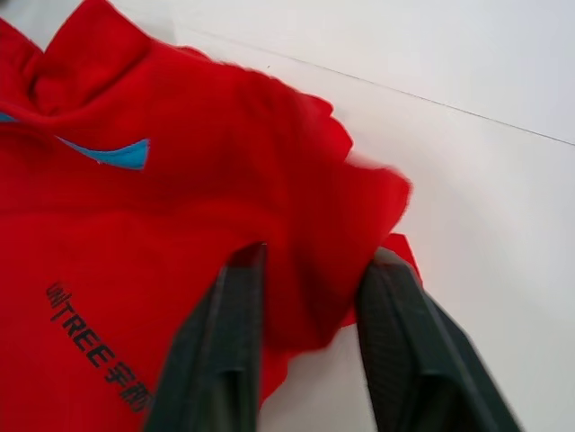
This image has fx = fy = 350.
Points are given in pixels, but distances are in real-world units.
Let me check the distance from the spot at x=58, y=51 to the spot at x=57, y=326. Approx. 12.4 centimetres
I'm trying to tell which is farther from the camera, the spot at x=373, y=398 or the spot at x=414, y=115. The spot at x=414, y=115
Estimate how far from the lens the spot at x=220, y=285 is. Approx. 7.1 centimetres
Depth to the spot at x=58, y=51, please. Approx. 16.3 centimetres
